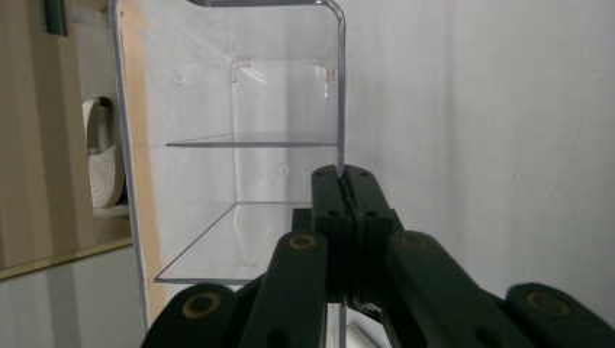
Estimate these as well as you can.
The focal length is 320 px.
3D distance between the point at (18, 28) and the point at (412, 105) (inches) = 56.7
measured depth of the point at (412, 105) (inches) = 6.5
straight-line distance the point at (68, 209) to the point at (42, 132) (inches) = 11.3
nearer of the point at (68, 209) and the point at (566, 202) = point at (566, 202)
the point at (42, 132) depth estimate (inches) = 43.0
